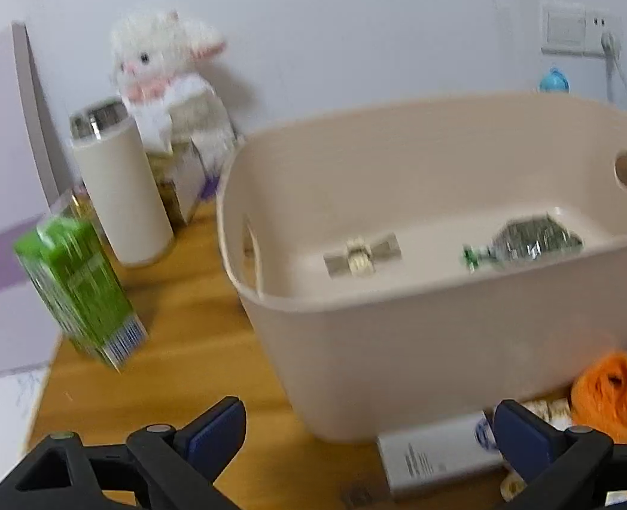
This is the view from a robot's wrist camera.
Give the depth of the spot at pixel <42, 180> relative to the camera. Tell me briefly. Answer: 22.1 inches or so.
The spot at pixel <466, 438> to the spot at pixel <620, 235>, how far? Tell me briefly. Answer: Looks like 9.0 inches.
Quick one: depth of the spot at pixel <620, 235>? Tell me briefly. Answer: About 12.0 inches.
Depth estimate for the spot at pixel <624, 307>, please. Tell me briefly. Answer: 7.0 inches from the camera.
